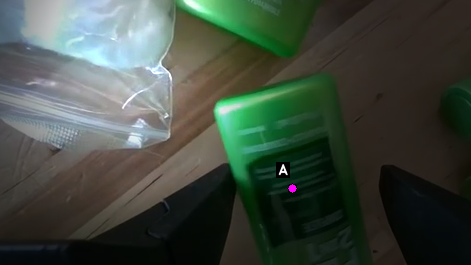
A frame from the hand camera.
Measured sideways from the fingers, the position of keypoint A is 0.6 centimeters left.
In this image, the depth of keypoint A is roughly 8.6 centimeters.
